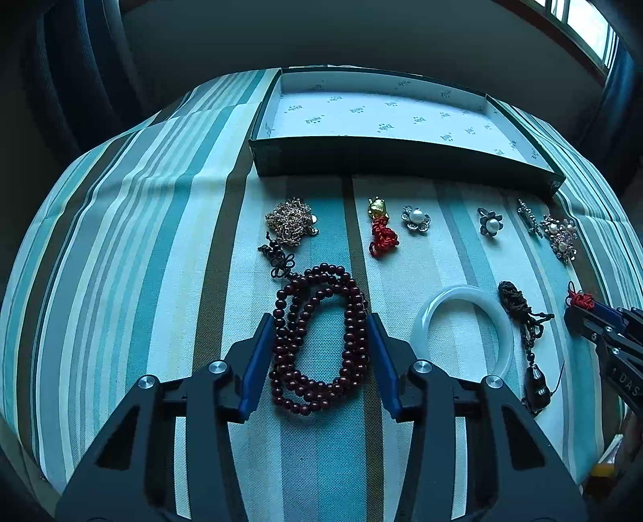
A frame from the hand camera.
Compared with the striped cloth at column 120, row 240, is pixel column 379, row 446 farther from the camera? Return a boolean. False
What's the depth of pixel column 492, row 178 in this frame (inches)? 7.1 in.
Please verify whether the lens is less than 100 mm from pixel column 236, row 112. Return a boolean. False
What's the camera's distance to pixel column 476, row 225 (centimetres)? 16.5 cm.
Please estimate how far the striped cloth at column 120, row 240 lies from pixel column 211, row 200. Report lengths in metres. 0.091 m.
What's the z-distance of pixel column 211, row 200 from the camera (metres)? 0.176 m.
